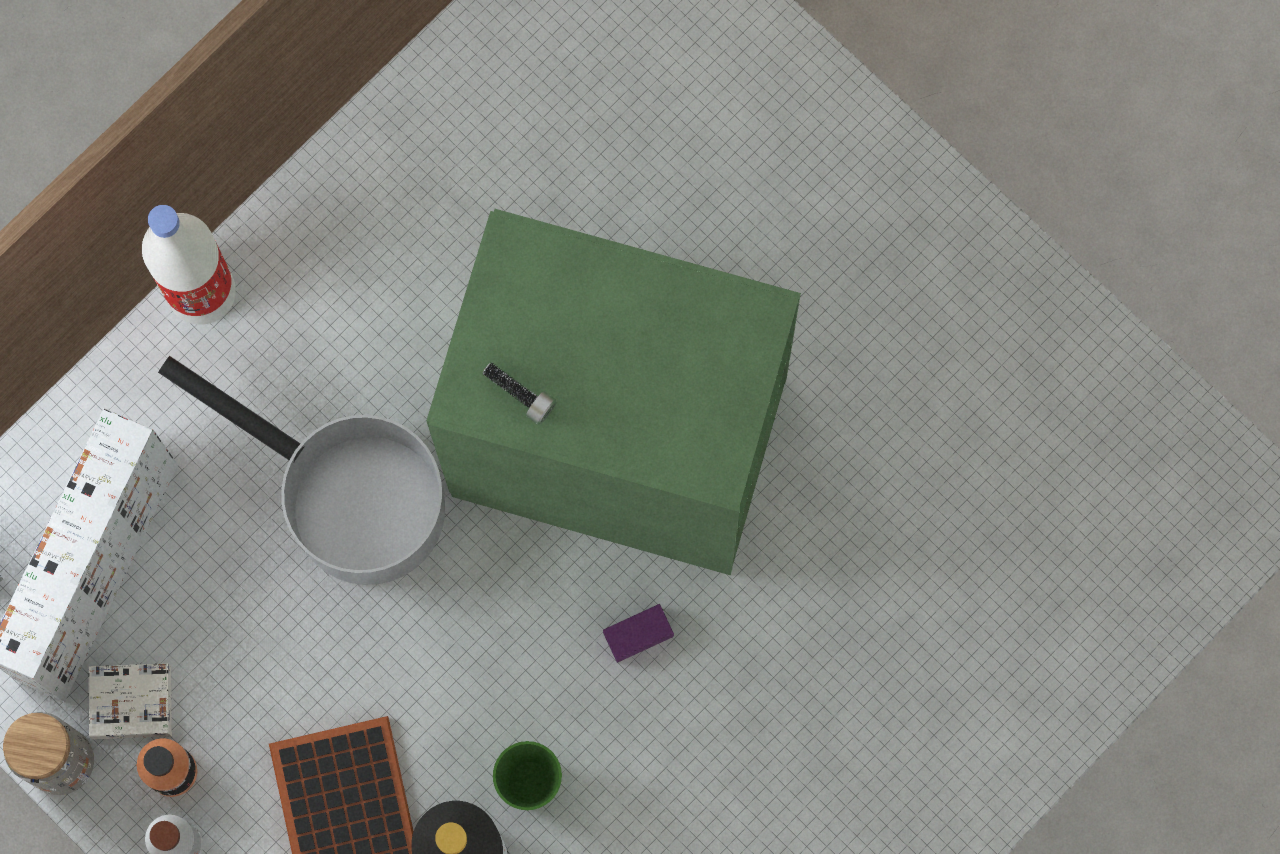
### how wide would u say the cup is
Reply in plain English.
The cup: about 0.07 m.

